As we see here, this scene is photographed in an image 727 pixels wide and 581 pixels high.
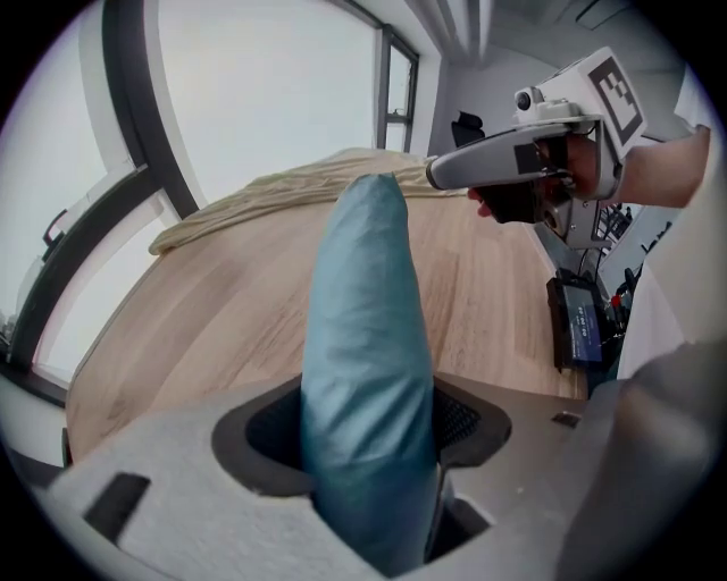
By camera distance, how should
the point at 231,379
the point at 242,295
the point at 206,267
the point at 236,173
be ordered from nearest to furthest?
the point at 231,379
the point at 242,295
the point at 206,267
the point at 236,173

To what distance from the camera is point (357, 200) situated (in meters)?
0.108

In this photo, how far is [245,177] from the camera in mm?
627

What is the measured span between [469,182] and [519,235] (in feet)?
1.006

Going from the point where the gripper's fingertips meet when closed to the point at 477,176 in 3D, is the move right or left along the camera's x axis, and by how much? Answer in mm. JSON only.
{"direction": "right", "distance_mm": 72}

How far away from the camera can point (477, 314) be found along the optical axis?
171mm

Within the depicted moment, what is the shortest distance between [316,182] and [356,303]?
370 mm

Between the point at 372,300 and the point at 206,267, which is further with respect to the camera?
the point at 206,267

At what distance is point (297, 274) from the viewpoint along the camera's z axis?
0.205m

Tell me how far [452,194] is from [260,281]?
43.8cm

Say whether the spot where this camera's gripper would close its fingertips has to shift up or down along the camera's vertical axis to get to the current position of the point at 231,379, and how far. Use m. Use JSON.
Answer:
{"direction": "down", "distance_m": 0.032}

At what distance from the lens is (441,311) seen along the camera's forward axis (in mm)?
175

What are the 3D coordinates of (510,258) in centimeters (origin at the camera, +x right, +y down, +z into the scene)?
(24.6, -5.1, 23.1)

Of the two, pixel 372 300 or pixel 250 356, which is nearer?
pixel 372 300

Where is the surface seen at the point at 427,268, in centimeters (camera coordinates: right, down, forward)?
(8.4, -2.7, 21.3)

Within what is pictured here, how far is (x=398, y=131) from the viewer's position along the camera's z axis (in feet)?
5.321

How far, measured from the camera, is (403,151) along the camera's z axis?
6.651 ft

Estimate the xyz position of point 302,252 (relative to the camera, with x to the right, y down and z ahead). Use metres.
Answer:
(-0.083, -0.051, 0.229)

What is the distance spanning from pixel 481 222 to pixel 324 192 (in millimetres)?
323

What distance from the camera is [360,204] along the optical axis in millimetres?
105

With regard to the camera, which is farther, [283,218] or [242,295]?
[283,218]

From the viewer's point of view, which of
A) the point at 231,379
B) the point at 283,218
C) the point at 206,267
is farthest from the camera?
the point at 283,218

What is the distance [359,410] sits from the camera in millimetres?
65

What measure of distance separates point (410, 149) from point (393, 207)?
2734 millimetres

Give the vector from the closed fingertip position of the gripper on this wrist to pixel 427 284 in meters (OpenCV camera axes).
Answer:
(0.070, -0.059, 0.087)

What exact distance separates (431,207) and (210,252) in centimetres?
42.2

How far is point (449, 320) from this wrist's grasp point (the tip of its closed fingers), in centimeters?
10.4
